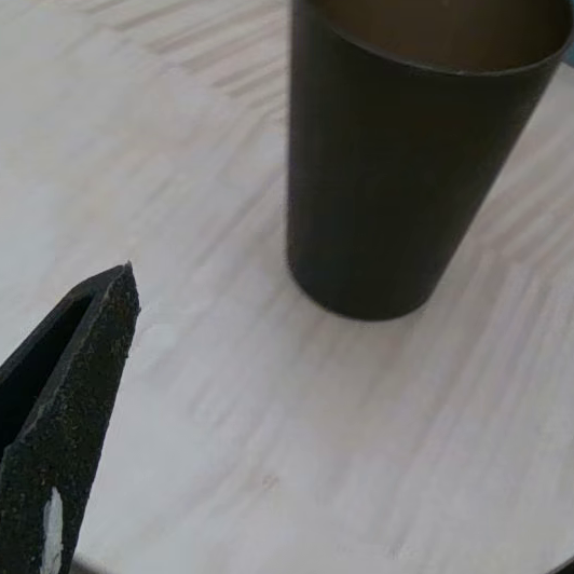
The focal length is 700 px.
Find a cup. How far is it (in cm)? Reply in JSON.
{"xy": [434, 16], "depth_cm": 21.6}
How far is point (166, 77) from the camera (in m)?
0.343
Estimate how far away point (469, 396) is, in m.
0.254
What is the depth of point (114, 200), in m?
0.288
